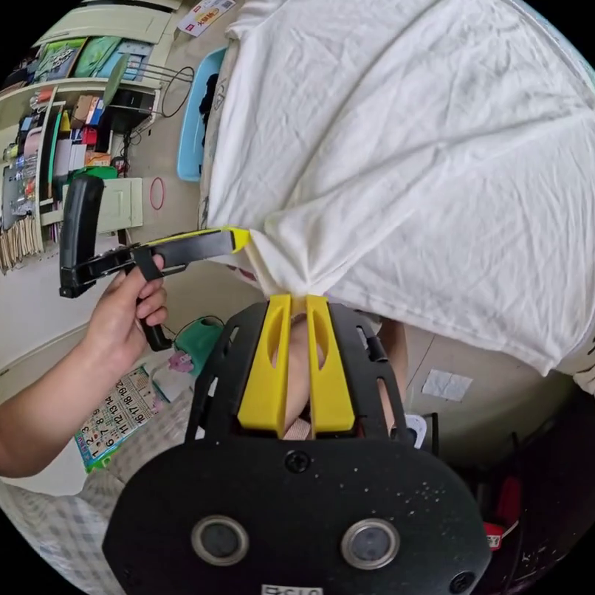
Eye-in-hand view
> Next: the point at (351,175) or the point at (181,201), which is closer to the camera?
Going with the point at (351,175).
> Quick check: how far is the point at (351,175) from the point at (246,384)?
21.3 centimetres
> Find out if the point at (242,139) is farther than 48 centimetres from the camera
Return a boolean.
False
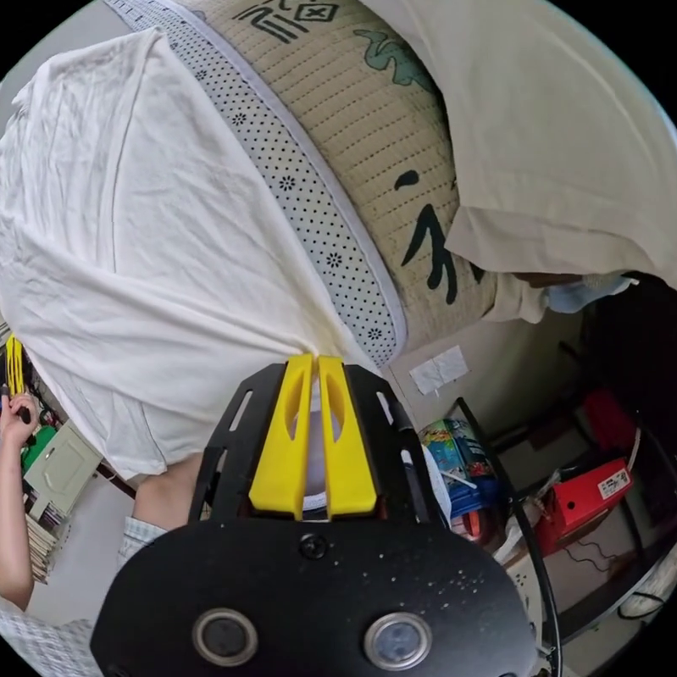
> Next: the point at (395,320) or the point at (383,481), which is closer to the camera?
Going with the point at (383,481).
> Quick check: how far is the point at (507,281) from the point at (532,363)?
109.3 centimetres
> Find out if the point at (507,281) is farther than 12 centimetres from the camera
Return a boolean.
True
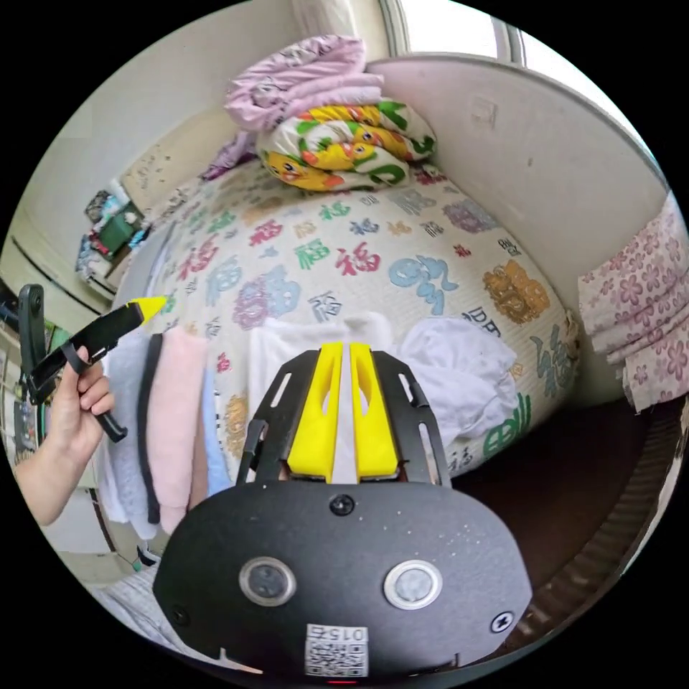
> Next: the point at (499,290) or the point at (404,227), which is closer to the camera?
Going with the point at (499,290).
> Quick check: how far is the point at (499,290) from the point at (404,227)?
41.7 centimetres
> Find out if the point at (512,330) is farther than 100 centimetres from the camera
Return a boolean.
False
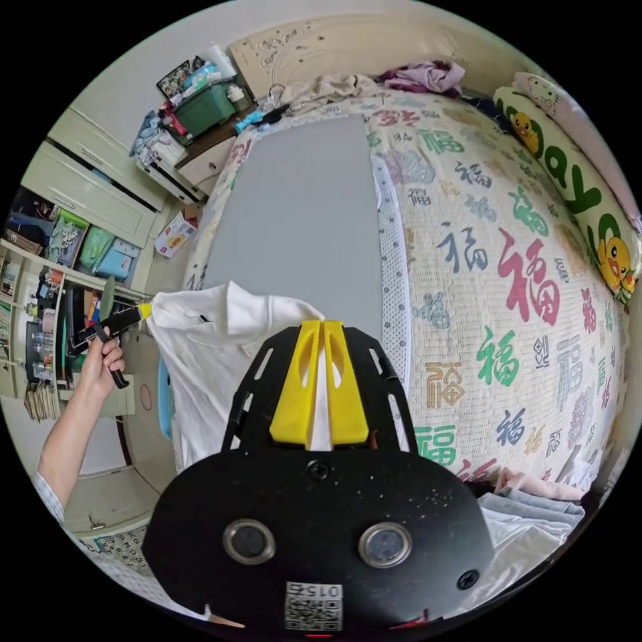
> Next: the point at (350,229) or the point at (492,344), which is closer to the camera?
Going with the point at (492,344).
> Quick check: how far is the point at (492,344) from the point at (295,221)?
52.2 centimetres
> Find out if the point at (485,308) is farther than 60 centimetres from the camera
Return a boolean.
False
